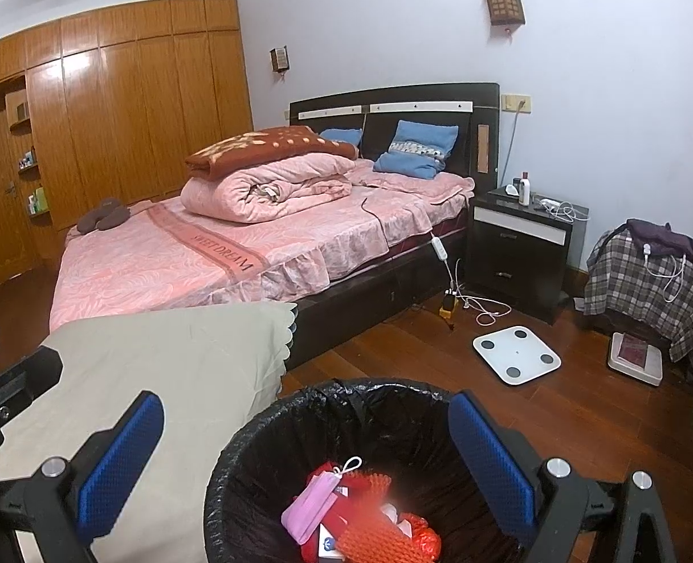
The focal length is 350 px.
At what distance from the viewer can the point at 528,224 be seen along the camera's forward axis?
1307mm

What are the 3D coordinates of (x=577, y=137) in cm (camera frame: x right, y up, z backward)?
(111.2, 68.4, -128.6)

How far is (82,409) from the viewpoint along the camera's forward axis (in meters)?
0.408

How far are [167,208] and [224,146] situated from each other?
77.2cm

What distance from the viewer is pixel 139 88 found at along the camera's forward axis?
255.7 centimetres

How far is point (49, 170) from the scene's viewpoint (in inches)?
87.73

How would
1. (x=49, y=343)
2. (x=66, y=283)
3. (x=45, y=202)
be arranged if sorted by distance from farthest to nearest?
(x=45, y=202), (x=66, y=283), (x=49, y=343)

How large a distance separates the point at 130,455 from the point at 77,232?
91.58 inches

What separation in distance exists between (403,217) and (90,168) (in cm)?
293.8

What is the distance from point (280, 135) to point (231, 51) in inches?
99.65

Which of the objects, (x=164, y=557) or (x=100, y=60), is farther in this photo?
(x=100, y=60)

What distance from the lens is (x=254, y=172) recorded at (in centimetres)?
132.2

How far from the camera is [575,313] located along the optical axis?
4.665ft

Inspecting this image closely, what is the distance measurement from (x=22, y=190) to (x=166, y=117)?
167.4 centimetres

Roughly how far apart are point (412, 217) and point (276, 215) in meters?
0.568

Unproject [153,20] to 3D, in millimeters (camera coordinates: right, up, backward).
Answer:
(-1791, 2654, -2335)

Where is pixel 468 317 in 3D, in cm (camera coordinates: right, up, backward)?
(54.1, -15.3, -147.0)

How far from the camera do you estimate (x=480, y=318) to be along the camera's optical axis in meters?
1.455

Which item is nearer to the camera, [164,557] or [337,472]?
[164,557]

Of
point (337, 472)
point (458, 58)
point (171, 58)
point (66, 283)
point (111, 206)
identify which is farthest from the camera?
point (171, 58)

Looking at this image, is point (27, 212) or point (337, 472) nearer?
point (337, 472)

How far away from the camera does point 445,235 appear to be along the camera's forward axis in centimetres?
160.4

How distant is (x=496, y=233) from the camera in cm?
145.2
